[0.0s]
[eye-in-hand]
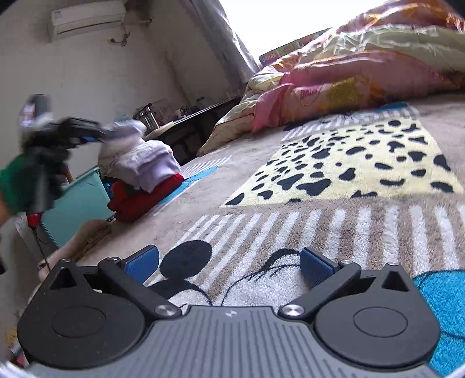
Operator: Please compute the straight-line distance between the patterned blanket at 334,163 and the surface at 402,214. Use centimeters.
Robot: 14.3 centimeters
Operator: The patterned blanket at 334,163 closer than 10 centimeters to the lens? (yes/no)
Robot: no
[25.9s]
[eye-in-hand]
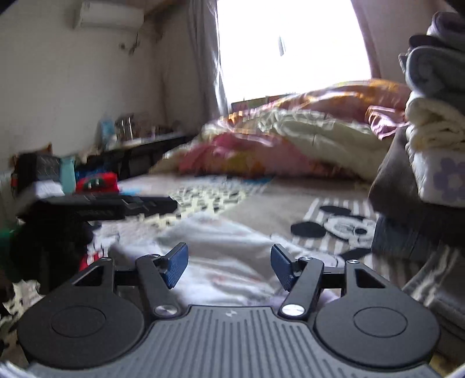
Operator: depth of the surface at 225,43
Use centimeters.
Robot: 167.6 centimeters
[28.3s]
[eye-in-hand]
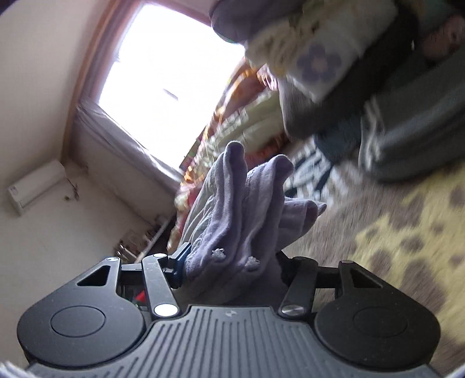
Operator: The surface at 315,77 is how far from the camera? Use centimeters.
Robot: 21.4 centimeters
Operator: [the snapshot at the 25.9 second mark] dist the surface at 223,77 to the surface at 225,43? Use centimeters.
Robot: 37.9 centimeters
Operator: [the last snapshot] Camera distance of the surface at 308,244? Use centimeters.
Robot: 23.1 centimeters
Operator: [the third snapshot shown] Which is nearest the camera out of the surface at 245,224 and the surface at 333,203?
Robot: the surface at 245,224
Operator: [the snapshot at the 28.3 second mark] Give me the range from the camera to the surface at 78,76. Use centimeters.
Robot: 159.8 centimeters
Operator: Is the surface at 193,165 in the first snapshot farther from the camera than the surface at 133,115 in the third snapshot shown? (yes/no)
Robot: no
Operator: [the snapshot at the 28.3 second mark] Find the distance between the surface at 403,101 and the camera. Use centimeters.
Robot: 13.5 centimeters
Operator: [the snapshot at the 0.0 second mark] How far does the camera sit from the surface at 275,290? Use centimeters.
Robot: 13.6 centimeters
